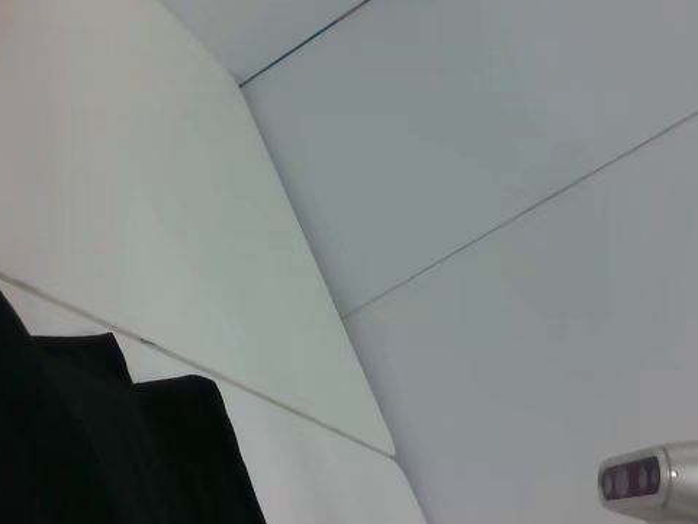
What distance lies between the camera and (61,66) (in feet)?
2.153

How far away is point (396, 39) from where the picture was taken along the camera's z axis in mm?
1133

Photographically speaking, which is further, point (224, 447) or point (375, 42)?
point (375, 42)

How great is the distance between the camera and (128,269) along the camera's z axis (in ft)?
1.888

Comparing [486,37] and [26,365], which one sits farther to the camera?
[486,37]

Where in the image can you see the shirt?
(12, 473)

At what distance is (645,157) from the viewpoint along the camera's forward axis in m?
0.960

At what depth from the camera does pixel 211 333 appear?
64.9 centimetres

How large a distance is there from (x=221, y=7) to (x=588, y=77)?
17.53 inches

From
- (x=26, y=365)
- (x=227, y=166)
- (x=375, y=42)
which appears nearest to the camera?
(x=26, y=365)

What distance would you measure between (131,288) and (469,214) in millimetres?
538

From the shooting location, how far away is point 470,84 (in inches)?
42.12

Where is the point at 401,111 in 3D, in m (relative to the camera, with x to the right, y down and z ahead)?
(0.065, -0.187, 1.100)

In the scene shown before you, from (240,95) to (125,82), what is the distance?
413 millimetres

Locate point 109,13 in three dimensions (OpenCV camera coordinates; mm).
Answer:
(-227, -235, 831)

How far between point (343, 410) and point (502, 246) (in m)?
0.276

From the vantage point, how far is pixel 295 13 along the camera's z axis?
44.89 inches

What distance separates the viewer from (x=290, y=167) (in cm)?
114.1
